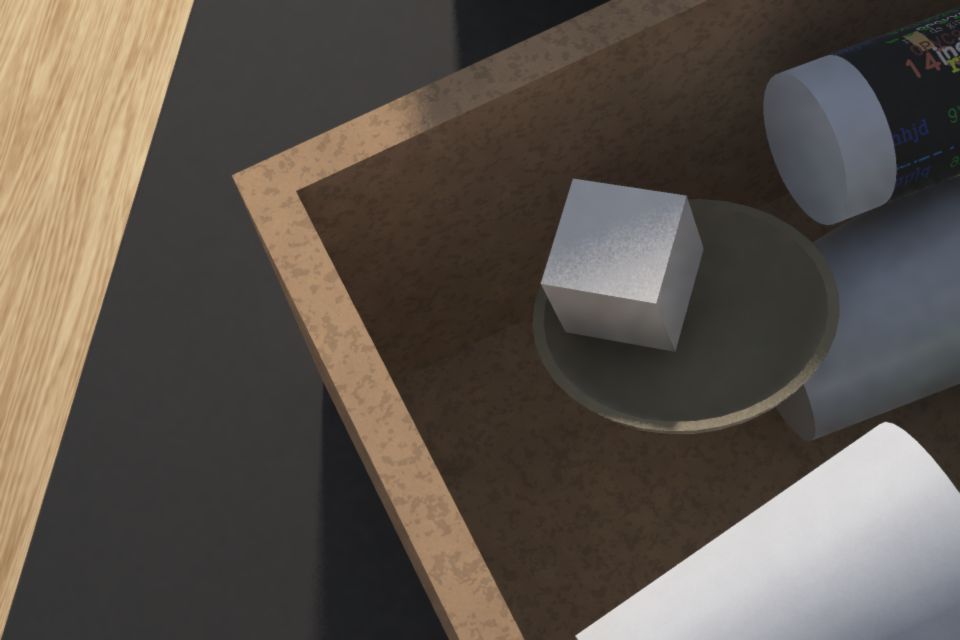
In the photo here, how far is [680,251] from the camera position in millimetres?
496

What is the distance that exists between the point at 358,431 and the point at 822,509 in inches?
4.37

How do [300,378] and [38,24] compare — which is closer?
[300,378]

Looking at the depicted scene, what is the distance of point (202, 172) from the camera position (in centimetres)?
64.7

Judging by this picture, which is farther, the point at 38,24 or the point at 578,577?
the point at 38,24

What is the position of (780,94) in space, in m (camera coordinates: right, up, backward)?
(0.081, 0.061, -0.514)

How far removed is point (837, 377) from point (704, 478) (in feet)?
0.208

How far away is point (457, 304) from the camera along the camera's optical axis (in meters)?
0.575

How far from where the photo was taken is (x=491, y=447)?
581mm

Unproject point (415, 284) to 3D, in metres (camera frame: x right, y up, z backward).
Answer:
(-0.019, 0.010, -0.556)

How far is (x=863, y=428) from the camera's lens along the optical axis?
1.865 feet

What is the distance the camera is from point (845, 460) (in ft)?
1.457

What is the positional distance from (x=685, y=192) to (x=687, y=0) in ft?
0.289

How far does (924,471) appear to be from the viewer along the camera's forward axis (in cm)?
42.6

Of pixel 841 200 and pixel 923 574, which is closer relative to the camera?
pixel 923 574

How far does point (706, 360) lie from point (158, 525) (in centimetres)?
18.2

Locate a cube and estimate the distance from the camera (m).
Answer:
[623, 264], 0.488 m

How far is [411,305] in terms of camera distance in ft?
1.850
